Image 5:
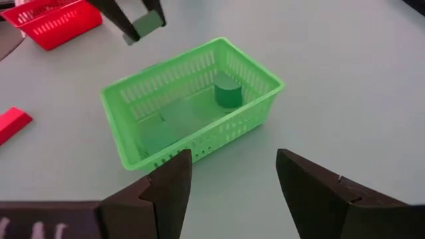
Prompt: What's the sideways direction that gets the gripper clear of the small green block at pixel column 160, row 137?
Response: right

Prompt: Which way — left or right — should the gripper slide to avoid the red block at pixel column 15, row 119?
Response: right

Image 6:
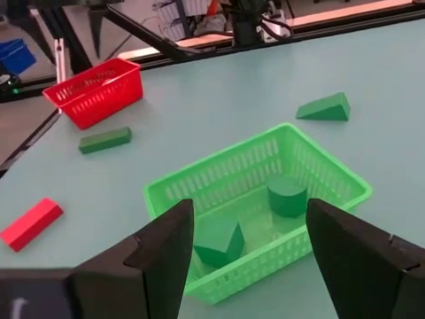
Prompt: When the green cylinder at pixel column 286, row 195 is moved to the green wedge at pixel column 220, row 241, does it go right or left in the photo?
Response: left

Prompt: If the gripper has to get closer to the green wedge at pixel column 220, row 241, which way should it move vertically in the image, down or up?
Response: down

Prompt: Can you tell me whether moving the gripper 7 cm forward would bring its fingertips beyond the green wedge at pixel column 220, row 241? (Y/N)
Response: N

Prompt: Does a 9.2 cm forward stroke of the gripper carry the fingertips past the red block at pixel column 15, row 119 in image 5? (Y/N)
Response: N

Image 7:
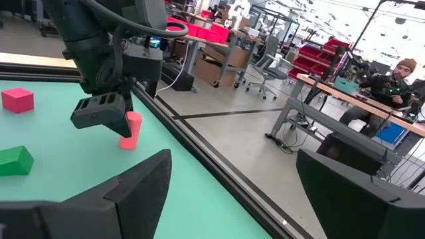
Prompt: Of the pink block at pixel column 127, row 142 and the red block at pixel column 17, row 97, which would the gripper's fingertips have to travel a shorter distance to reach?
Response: pink block

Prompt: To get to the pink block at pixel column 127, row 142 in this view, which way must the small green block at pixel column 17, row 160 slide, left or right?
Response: right

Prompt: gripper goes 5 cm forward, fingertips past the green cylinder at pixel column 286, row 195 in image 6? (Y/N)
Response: N

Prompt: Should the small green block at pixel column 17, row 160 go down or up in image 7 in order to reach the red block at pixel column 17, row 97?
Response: up

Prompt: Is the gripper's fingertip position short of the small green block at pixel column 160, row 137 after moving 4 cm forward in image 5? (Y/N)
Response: Y

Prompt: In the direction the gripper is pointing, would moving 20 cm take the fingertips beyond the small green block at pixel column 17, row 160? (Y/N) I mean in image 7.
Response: Y

